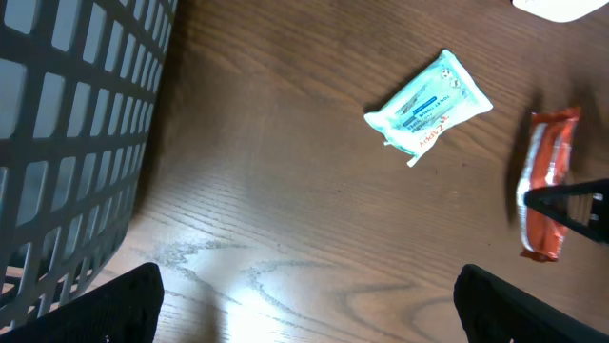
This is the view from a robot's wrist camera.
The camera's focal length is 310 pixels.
**I need the approach-axis distance from the fingertips to the orange snack packet @ x=553, y=127. I need it in cm. Tell me briefly.**
28.0 cm in the pointing direction.

**Which way, and how far, should the hand shift sideways to be centered on the orange snack packet @ x=553, y=127? I need it in cm. Tell me briefly.**
About 29.3 cm to the right, I think.

